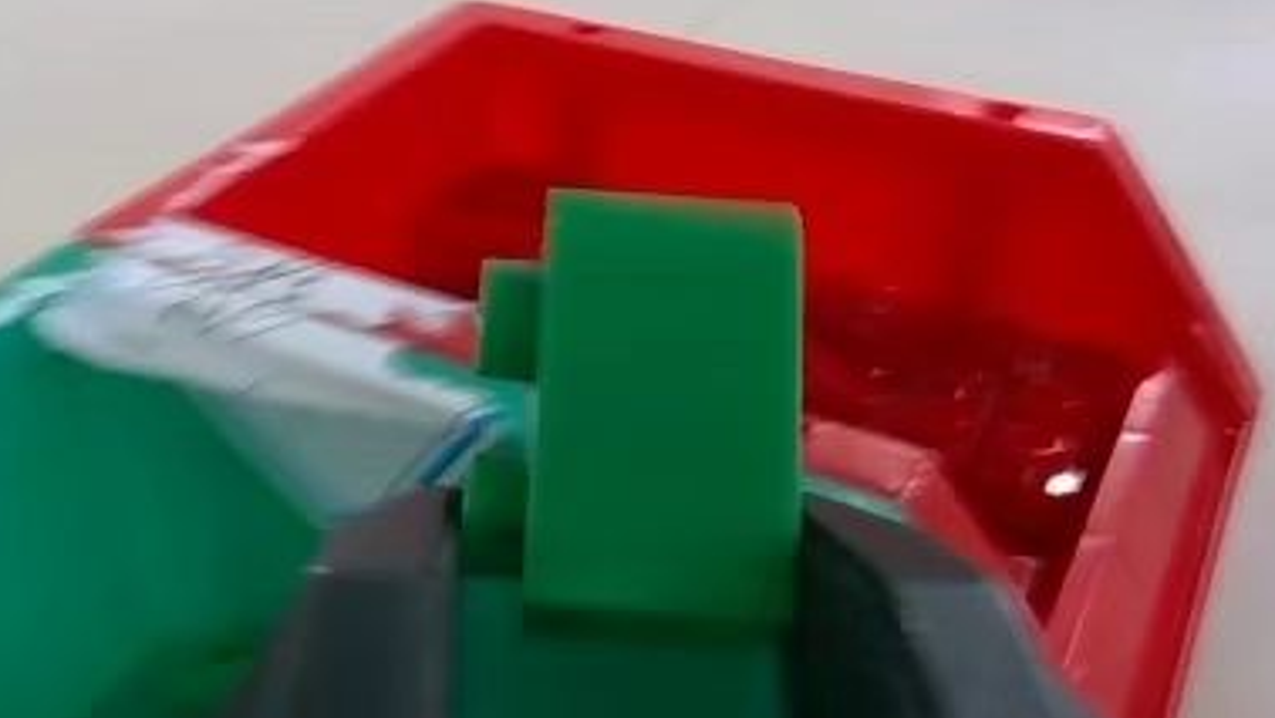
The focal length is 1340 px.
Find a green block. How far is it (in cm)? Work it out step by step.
Position in the image: (662, 412)
Edge pixels: (657, 617), (680, 200)
Apparent size = sqrt((680 - 657)^2 + (617 - 200)^2) = 418 px
True size: about 3.1 cm
Depth = focal length * true size / apparent size = 1340 * 3.1 / 418 = 9.9 cm
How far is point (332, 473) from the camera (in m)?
0.191
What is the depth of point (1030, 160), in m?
0.247
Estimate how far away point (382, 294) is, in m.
0.197
